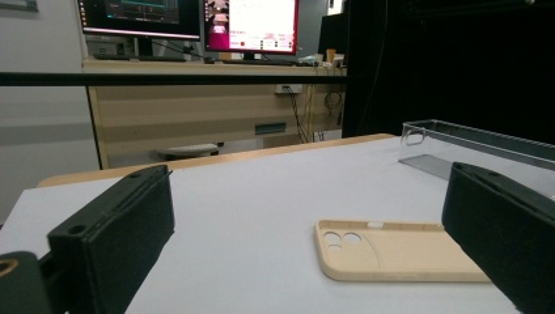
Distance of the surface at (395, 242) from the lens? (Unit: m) It's roughly 0.292 m from the lens.
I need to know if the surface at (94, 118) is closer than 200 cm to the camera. Yep
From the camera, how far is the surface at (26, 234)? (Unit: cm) That's 27.8 cm.
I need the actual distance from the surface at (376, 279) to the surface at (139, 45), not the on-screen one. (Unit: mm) About 1863 mm, straight-line.
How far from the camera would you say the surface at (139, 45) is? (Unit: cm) Somewhere near 167.4 cm.
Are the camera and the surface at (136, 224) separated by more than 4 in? Nope
